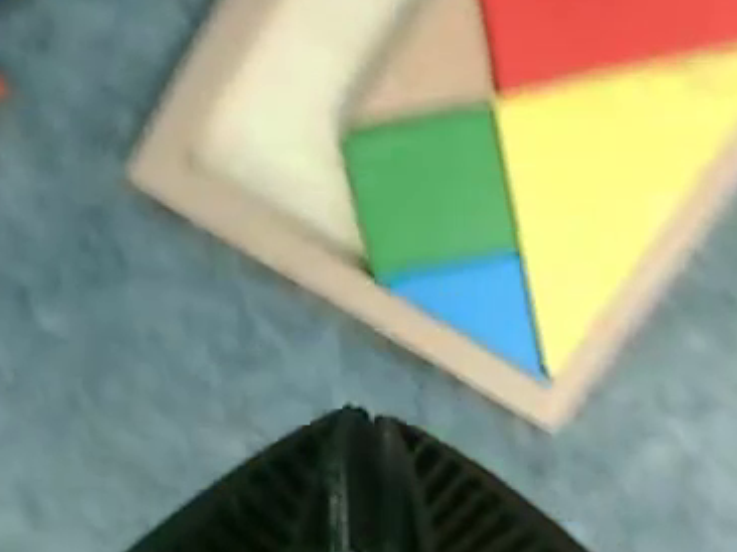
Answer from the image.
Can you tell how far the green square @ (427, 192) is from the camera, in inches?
8.2
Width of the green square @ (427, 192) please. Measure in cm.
3.4
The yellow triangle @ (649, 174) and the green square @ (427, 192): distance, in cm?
5.1
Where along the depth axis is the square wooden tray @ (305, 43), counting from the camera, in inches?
8.1
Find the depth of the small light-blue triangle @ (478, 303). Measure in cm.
21.7
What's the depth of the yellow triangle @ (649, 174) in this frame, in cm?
20.8
